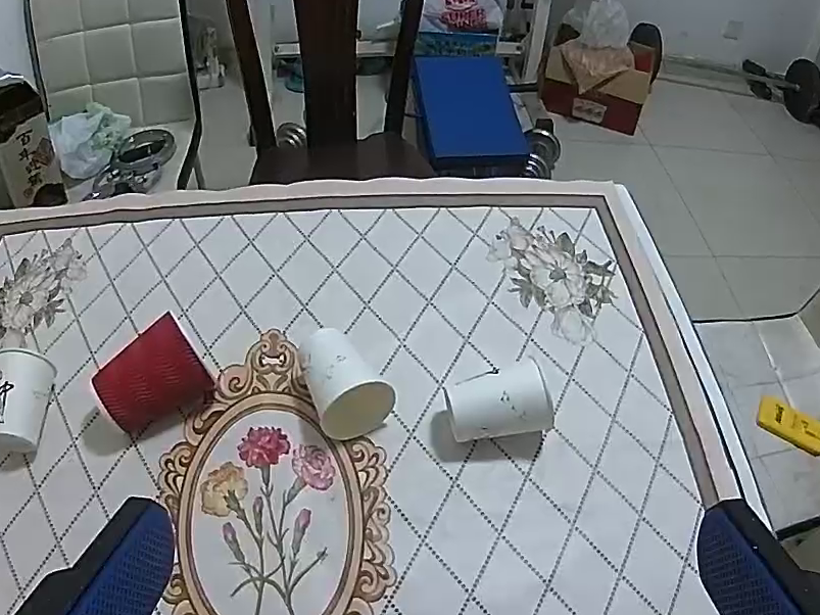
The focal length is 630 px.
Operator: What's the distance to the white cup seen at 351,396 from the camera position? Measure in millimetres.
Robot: 536 millimetres
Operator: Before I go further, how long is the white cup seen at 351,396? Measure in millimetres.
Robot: 97 millimetres
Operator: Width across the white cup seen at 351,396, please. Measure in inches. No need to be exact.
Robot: 2 inches
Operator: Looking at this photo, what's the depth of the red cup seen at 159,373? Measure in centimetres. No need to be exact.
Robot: 53 centimetres
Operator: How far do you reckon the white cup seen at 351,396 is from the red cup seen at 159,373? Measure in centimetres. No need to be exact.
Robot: 18 centimetres
